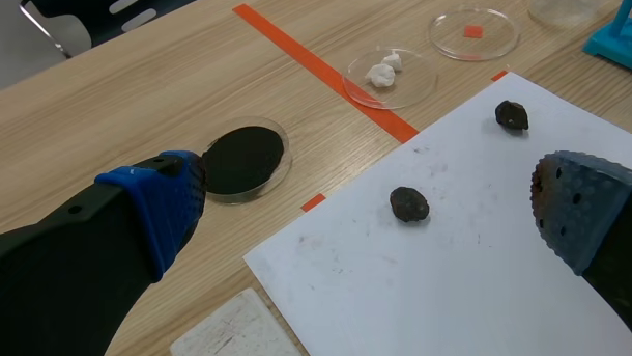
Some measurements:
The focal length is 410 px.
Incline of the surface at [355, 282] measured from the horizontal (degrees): 1
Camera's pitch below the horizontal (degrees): 50
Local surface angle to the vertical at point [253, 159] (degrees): 89
